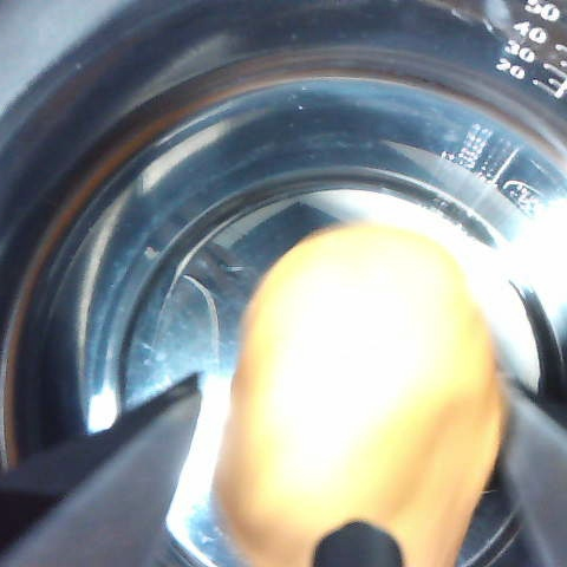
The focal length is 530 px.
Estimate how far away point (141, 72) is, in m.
0.127
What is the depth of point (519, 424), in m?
0.111
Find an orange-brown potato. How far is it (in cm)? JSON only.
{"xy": [364, 378], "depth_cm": 9.6}
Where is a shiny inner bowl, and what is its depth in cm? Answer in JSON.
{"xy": [79, 188], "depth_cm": 14.1}
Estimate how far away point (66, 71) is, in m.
0.118
